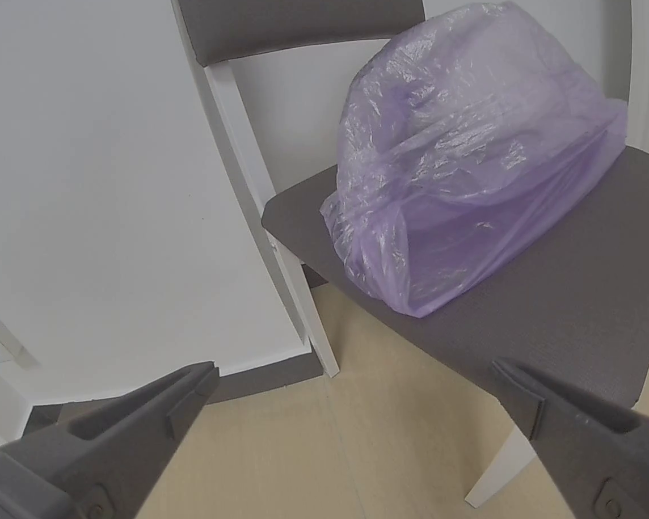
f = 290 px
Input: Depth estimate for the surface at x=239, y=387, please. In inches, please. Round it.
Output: 24in.
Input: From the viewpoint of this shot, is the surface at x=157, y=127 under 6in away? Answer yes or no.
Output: No.
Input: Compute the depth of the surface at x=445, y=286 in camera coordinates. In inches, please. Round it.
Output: 6in.
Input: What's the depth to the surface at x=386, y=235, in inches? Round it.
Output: 7in.
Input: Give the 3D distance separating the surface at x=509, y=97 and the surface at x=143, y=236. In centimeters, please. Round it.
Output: 47cm.
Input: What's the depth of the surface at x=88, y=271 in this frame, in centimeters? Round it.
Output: 41cm.
